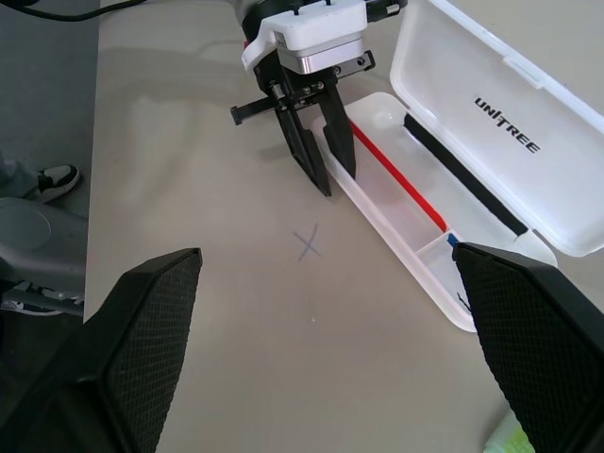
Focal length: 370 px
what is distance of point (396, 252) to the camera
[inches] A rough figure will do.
11 inches
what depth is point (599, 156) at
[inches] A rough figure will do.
8 inches
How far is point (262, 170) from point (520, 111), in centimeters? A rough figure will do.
18 centimeters
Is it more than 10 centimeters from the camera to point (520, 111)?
yes
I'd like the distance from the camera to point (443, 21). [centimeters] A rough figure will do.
24 centimeters
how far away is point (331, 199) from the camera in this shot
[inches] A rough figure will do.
12 inches
